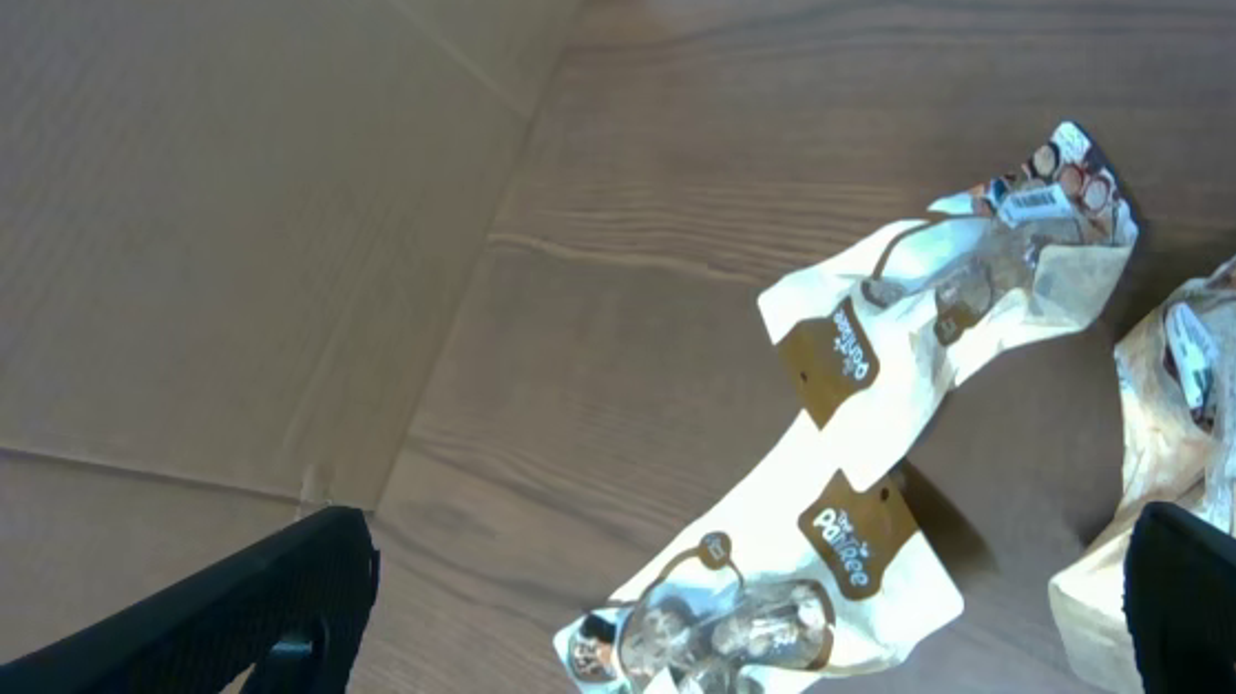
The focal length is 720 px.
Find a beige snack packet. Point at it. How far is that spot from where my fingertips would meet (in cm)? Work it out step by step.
Where the fingertips would meet: at (705, 551), depth ≈ 9.5 cm
Beige snack packet: at (985, 277), depth ≈ 40.4 cm
Ahead = object depth - fingertip depth = 40.4 - 9.5 = 30.9 cm
Right of the fingertips ≈ 15.4 cm
Down from the fingertips ≈ -4.5 cm
Straight-line distance = √(ahead² + right² + down²) = √(30.9² + 15.4² + (-4.5)²) = 34.8 cm
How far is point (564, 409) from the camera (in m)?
0.549
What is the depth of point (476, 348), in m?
0.620
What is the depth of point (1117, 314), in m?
0.394
